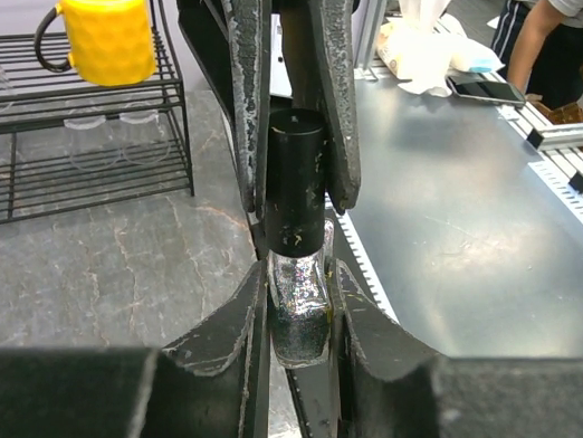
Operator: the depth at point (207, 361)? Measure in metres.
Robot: Roughly 0.072 metres
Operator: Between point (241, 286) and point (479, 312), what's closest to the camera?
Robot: Point (241, 286)
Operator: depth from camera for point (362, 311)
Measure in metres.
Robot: Roughly 0.098 metres
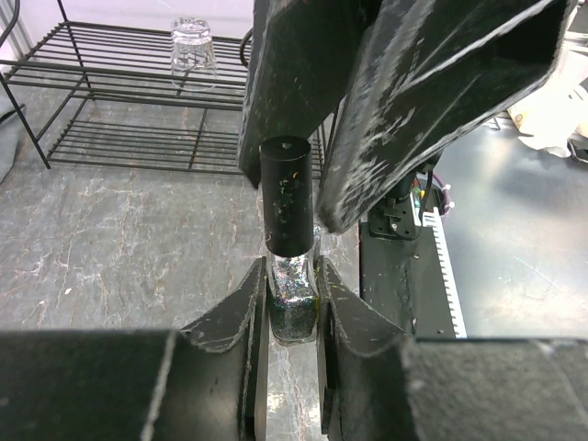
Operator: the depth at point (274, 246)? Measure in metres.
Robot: Roughly 0.109 metres
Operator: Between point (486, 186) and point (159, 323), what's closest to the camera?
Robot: Point (159, 323)
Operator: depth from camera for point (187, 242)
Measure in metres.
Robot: Roughly 0.486 metres
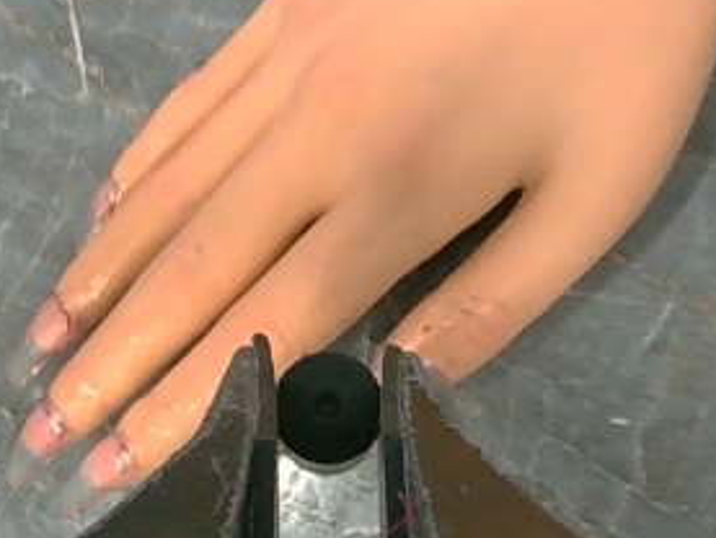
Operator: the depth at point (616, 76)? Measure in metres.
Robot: Roughly 0.176 metres
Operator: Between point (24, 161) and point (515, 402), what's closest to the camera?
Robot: Point (515, 402)
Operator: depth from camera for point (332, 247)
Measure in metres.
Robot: Roughly 0.187 metres
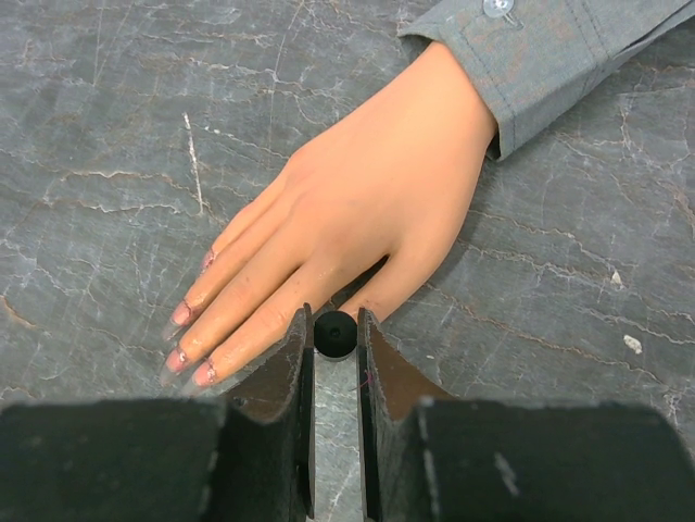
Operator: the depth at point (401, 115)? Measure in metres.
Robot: Roughly 0.177 metres
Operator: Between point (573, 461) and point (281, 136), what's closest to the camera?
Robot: Point (573, 461)
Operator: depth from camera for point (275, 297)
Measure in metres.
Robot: Roughly 0.182 metres
